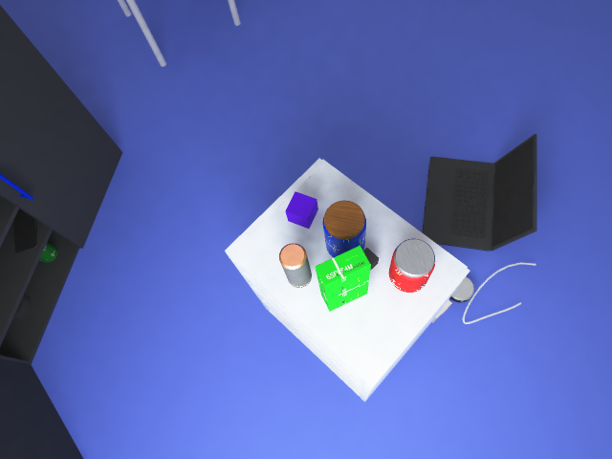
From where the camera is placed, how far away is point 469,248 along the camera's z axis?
1548 mm

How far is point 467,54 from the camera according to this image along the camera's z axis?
1.88 m

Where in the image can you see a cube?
(301,209)

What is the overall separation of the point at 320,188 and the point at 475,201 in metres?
0.77

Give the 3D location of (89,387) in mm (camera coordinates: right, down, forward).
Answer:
(-700, 511, 1486)

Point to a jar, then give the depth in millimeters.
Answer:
(411, 265), 867 millimeters

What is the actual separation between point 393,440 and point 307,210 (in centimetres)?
78.6

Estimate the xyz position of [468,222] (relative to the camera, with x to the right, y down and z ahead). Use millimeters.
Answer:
(556, -25, 1578)

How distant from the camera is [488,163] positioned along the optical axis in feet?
5.45

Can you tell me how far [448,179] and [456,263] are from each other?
0.75 meters

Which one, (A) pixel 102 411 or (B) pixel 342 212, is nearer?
(B) pixel 342 212

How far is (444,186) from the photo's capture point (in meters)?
1.64

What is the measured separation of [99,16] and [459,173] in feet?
5.89

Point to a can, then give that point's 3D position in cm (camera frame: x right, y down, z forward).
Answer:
[295,265], at (-1.9, 6.7, 86.3)

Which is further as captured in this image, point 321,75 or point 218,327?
point 321,75

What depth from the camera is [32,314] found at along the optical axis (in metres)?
1.59

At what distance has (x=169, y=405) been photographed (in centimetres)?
144.1

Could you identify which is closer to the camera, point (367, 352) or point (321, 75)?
point (367, 352)

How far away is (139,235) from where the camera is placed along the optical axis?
1.69 m

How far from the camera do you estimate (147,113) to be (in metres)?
1.91

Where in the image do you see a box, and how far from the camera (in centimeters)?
(343, 277), 79.0 centimeters
